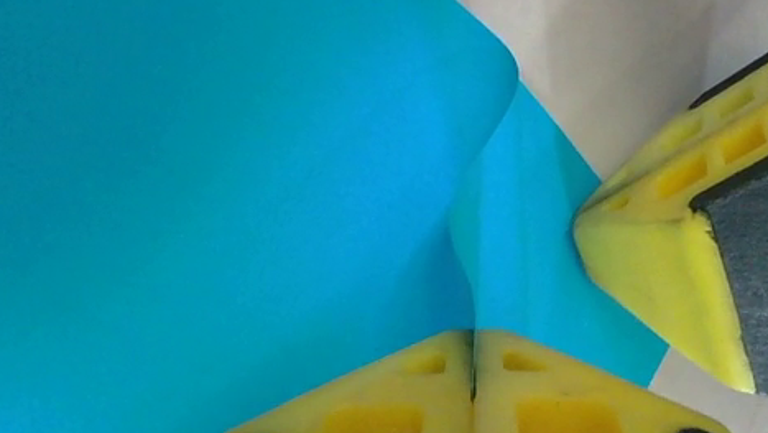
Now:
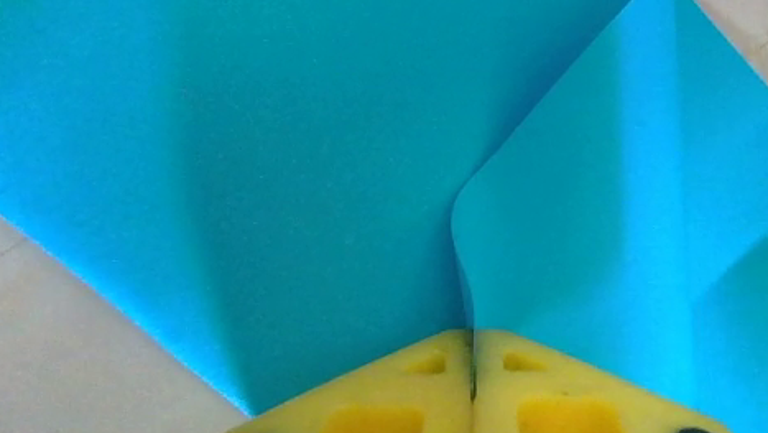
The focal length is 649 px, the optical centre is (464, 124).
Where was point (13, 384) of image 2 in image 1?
out of view
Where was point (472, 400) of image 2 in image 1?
on the gripper
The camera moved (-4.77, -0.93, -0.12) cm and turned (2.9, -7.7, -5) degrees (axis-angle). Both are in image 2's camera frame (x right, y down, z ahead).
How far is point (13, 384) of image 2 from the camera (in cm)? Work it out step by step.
Same point in image 1: out of view, so can't triangulate
Depth ≈ 7.5 cm
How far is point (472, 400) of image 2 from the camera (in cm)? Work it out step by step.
Same point in image 1: it moves with the camera, so can't triangulate
Depth ≈ 7.1 cm
